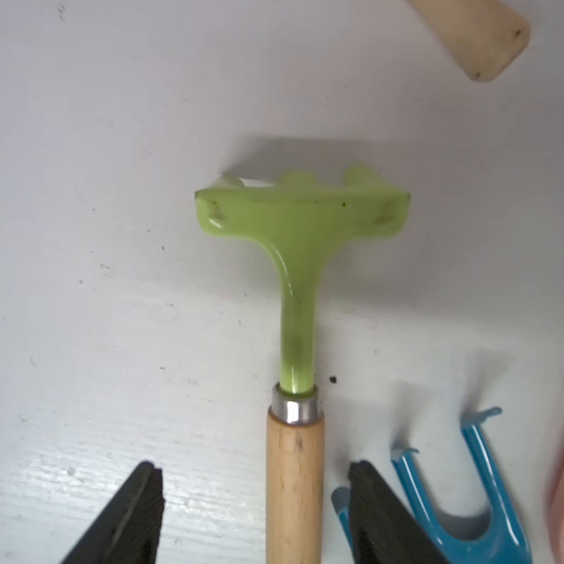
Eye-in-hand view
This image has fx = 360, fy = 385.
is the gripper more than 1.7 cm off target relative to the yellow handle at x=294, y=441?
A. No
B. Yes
B

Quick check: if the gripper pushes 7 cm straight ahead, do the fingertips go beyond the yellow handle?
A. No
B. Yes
B

